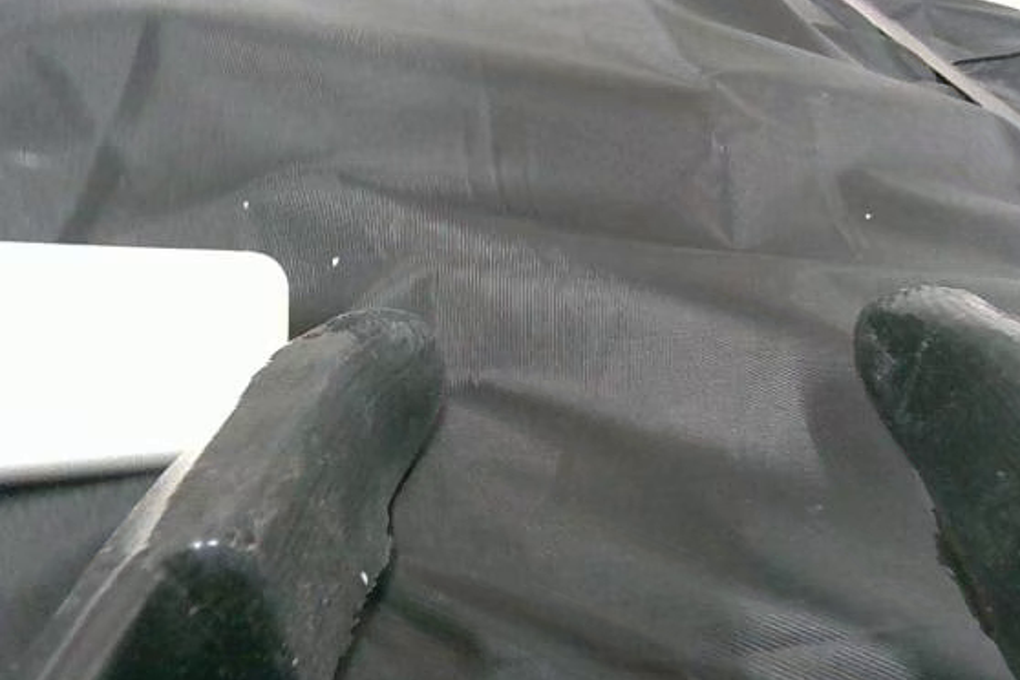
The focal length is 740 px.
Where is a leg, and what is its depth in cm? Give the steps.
Location: (128, 353)
Opposite edges: (144, 249), (144, 470)
Apparent size = 470 - 249 = 221 px
Real size ≈ 2.9 cm
Depth = focal length × real size / apparent size = 740 × 2.9 / 221 = 9.7 cm
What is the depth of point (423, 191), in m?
0.137
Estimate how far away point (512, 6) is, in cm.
20.2
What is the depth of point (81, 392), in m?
0.088
